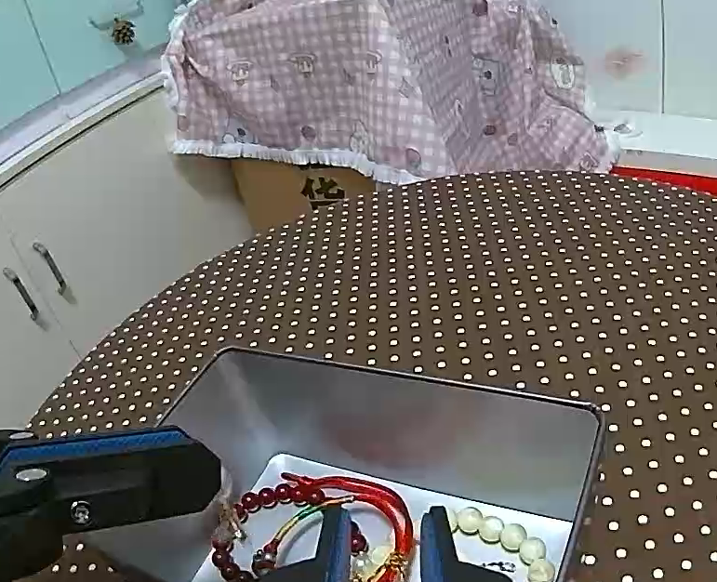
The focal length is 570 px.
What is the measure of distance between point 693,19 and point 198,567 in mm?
1520

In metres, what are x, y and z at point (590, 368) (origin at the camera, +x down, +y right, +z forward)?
(0.034, 0.109, 0.253)

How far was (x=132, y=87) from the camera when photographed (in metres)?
1.023

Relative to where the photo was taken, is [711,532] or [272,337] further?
[272,337]

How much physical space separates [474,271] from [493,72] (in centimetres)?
94.8

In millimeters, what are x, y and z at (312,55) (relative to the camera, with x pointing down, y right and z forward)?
(-405, -79, 924)

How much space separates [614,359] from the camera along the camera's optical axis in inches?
10.01

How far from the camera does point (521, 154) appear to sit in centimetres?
122.7

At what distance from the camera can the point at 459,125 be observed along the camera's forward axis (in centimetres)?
104.6

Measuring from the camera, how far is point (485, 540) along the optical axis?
0.187 meters

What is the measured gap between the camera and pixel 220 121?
3.506 ft

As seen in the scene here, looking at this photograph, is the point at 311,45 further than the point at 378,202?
Yes

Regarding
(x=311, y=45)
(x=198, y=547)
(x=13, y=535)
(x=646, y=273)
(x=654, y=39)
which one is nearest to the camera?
(x=13, y=535)

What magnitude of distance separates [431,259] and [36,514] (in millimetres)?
298

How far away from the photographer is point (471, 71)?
43.31 inches

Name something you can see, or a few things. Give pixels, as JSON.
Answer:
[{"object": "dark red bead bracelet", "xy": [235, 548]}, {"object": "cream bead bracelet", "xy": [522, 540]}, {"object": "open silver tin", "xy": [578, 510]}, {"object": "red cord bracelet", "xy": [372, 497]}]

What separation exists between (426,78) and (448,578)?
0.919 meters

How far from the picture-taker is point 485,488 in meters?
0.196
